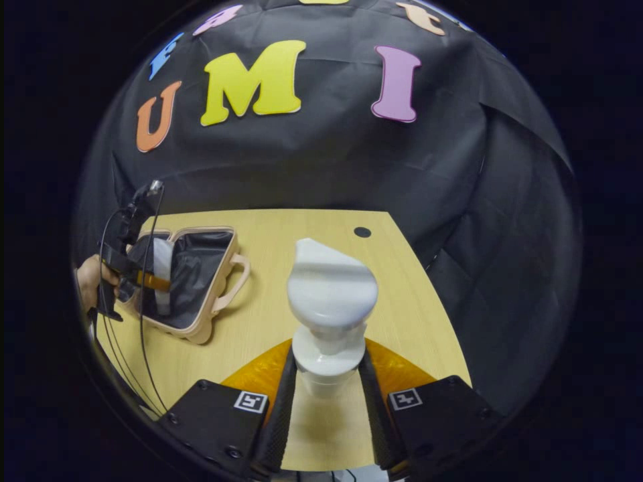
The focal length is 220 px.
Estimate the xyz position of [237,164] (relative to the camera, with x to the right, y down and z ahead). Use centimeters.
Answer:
(-27.2, -28.1, 60.3)

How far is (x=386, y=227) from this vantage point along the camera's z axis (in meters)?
0.652

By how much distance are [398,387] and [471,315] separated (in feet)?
3.117

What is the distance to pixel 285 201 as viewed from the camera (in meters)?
0.704

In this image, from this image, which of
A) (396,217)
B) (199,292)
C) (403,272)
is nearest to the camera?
(199,292)

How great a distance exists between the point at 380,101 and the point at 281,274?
0.610 meters

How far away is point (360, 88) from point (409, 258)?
0.577m

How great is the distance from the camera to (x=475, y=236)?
70.3 cm

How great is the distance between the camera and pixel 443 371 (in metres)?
0.272

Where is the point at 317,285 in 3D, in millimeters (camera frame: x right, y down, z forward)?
(-2, 20, 82)

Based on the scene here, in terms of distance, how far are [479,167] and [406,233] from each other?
0.452 metres

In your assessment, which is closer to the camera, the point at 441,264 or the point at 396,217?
the point at 396,217

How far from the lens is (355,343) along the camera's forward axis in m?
0.109

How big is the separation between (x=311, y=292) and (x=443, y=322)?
16.71 inches

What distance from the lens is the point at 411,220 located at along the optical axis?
0.772m

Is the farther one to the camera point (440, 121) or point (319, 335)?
point (440, 121)

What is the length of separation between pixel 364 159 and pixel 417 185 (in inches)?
8.91

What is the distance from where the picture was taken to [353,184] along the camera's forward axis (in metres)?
0.670

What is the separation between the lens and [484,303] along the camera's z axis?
65.1 cm

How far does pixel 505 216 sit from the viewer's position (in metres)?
0.547

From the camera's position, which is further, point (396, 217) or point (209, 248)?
point (396, 217)

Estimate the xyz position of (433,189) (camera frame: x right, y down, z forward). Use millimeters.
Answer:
(411, -221, 684)

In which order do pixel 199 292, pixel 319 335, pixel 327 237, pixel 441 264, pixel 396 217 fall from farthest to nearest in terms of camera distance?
pixel 441 264
pixel 396 217
pixel 327 237
pixel 199 292
pixel 319 335
